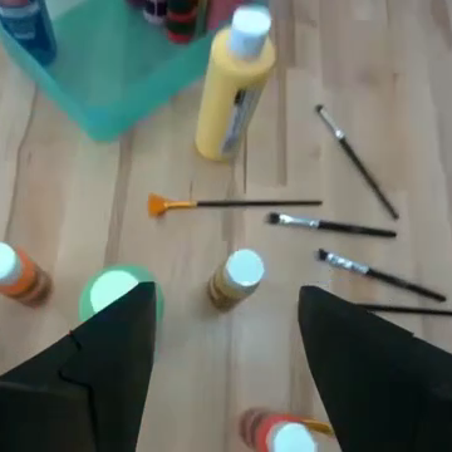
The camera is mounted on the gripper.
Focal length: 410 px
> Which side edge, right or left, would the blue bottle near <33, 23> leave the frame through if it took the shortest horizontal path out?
Left.
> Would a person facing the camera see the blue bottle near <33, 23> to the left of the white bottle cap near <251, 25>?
No.
